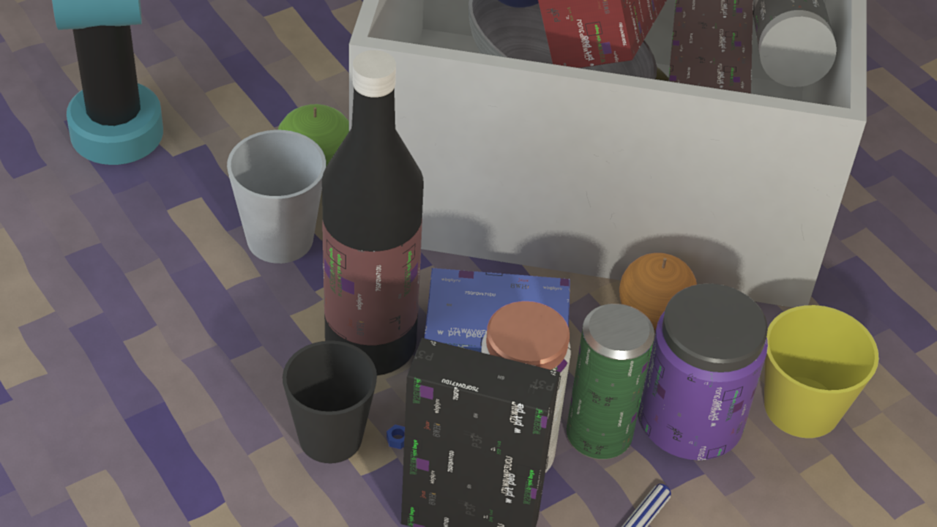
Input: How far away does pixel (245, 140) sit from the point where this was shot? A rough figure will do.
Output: 138 cm
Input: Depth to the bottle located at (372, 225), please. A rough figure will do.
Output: 121 cm
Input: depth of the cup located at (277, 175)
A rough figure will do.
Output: 142 cm
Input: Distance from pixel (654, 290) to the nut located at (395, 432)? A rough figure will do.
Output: 24 cm
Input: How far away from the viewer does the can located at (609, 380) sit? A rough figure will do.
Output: 122 cm
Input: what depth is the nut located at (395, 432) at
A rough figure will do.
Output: 130 cm
